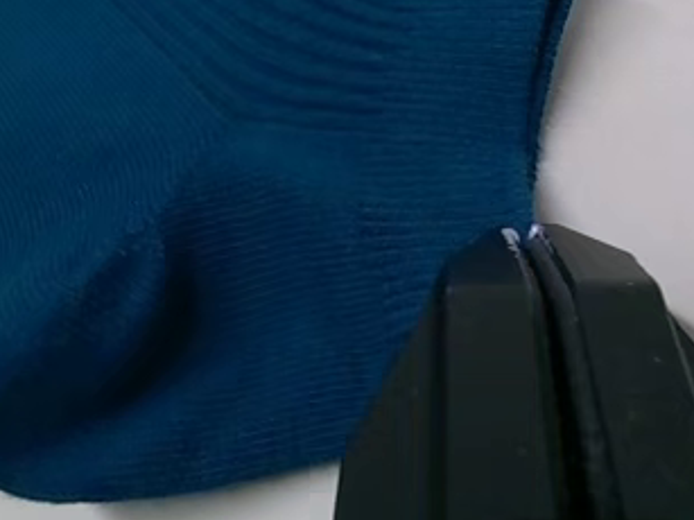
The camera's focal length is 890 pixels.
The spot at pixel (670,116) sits 110 mm from the camera.
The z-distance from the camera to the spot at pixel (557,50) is 118 mm.
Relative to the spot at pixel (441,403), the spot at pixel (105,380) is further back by 47 mm.
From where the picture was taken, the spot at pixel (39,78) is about 140 mm away.
